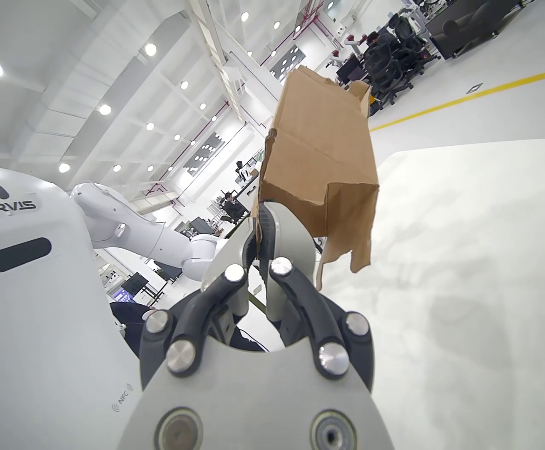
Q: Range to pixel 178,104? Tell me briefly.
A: Maybe 5.43 m.
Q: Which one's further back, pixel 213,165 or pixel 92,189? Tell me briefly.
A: Pixel 213,165 is farther.
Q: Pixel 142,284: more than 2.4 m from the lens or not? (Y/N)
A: Y
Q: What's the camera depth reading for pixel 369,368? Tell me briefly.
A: Approximately 0.06 m.
